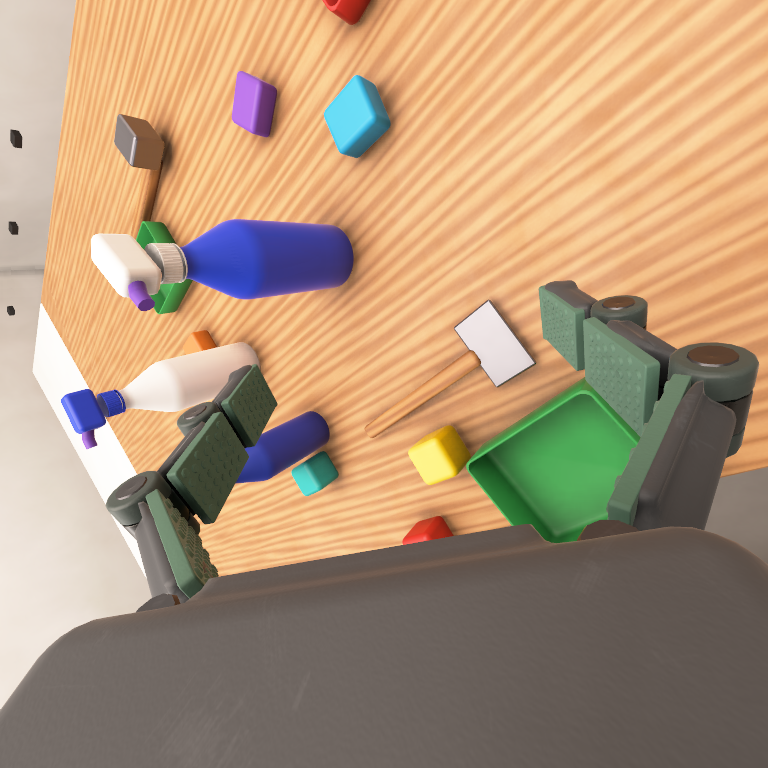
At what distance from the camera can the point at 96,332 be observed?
986mm

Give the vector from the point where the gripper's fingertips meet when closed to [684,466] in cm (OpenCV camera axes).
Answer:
(5.2, 2.9, -9.8)

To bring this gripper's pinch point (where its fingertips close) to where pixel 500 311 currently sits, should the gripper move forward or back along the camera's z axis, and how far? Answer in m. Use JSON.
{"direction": "forward", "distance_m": 0.207}

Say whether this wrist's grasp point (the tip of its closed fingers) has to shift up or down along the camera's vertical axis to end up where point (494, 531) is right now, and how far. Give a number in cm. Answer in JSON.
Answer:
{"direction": "down", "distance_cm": 3.4}

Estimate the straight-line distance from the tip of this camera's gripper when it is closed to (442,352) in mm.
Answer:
266

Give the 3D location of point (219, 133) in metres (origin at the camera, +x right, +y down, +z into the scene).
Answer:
(-0.231, -0.352, 0.524)

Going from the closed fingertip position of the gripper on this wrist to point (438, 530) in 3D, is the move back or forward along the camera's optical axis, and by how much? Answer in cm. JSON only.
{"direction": "forward", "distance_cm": 30.7}

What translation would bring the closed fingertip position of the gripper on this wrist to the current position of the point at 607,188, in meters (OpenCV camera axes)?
(0.175, -0.144, 0.131)

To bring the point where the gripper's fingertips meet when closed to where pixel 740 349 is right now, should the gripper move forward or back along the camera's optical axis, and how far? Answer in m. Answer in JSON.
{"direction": "back", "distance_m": 0.084}

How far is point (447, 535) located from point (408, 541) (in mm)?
51

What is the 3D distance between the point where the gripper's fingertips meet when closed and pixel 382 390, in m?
0.325

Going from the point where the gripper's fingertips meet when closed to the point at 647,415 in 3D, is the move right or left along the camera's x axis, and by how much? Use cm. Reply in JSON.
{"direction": "right", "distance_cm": 6.5}

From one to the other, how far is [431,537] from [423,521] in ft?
0.140

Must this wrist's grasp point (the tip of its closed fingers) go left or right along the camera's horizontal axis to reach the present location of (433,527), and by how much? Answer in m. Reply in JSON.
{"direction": "right", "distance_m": 0.058}

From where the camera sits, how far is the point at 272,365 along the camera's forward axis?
0.609 meters

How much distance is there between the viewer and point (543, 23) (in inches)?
11.54

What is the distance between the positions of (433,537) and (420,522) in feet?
0.147

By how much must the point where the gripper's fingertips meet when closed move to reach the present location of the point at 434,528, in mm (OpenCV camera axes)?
(59, 198, 305)

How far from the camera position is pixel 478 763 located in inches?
1.16

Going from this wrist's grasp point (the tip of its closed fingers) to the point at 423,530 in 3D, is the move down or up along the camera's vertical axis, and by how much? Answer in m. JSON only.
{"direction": "down", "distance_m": 0.200}
